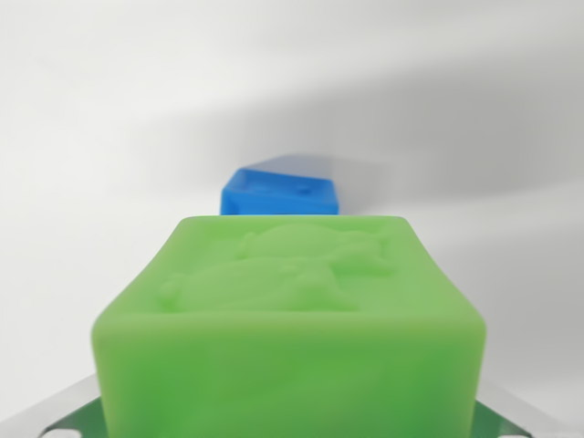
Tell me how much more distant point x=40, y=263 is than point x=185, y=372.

202 mm

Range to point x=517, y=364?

288 mm

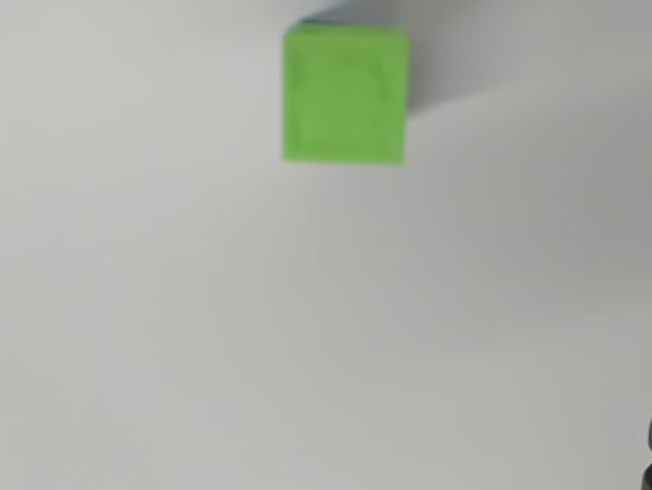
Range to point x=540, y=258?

487 mm

